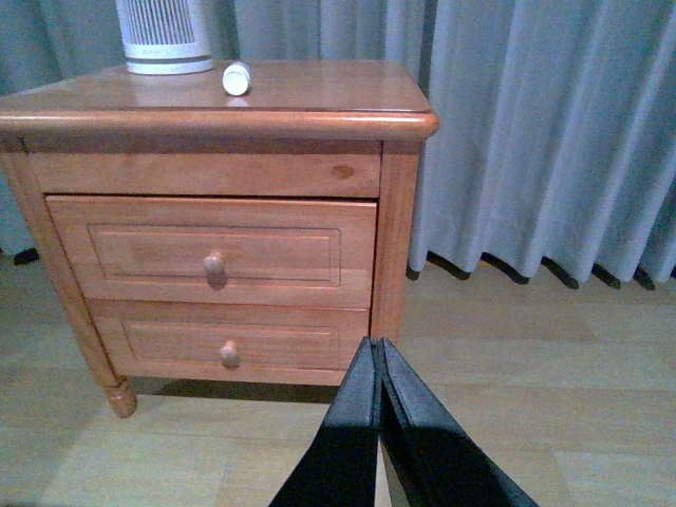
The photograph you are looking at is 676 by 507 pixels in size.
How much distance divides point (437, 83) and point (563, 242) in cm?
50.5

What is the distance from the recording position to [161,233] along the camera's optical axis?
47.7 cm

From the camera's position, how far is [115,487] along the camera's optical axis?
22.78 inches

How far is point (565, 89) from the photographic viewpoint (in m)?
0.775

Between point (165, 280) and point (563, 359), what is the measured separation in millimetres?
717

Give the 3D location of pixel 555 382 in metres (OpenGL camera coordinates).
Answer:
(0.387, -0.222, -0.746)

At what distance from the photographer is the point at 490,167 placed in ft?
2.812

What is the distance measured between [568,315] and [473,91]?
0.513 m

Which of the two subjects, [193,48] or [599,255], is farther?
[599,255]

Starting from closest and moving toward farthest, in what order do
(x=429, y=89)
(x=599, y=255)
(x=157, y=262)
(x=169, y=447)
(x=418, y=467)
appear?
(x=418, y=467) < (x=157, y=262) < (x=169, y=447) < (x=429, y=89) < (x=599, y=255)

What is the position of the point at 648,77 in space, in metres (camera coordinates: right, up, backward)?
(0.553, 0.323, -0.744)

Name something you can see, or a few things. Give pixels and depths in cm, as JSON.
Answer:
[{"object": "medicine bottle", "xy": [236, 77], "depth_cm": 43.7}, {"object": "drawer", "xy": [275, 254], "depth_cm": 47.5}]

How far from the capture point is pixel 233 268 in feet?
1.610

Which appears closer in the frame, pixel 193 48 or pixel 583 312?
pixel 193 48

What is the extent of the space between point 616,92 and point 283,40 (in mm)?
644

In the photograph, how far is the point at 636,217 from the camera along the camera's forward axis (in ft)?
2.963

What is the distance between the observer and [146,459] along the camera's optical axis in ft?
2.010

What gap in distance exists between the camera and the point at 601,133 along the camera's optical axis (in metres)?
0.842
